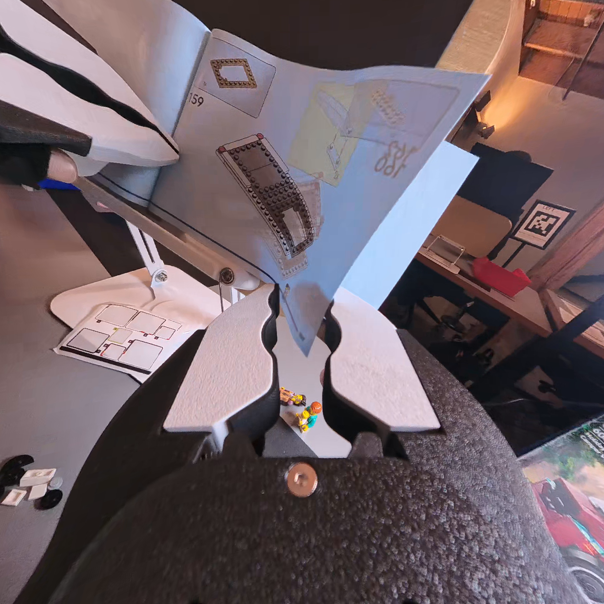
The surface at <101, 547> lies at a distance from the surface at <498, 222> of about 58.4 inches.
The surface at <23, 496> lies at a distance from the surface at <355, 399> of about 9.7 inches.
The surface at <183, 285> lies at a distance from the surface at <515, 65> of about 265.3 inches.
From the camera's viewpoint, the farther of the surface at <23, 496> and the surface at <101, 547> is the surface at <23, 496>.
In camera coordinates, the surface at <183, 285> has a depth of 15.1 inches.
